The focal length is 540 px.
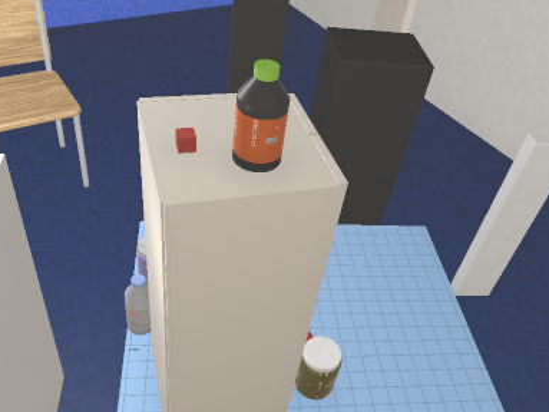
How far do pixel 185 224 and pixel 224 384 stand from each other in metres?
0.407

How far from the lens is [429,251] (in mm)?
1580

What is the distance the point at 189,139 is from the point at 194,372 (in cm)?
41.0

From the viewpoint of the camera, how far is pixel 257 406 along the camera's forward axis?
1051 mm

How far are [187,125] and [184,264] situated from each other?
197 mm

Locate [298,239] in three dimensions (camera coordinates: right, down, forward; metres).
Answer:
(0.034, 0.046, 0.753)

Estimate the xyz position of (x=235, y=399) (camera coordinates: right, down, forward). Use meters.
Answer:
(-0.072, 0.360, 1.006)

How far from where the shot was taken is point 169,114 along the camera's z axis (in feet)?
2.580

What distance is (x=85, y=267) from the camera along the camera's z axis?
2442 mm

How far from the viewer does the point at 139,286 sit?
46.09 inches

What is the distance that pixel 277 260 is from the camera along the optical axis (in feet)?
2.527

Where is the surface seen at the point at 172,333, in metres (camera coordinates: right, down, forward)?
(-0.152, 0.191, 0.812)

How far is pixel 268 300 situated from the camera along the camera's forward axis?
0.828m

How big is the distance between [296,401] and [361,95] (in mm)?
1427

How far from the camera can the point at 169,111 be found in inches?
31.18

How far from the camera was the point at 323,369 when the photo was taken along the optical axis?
1.106 m
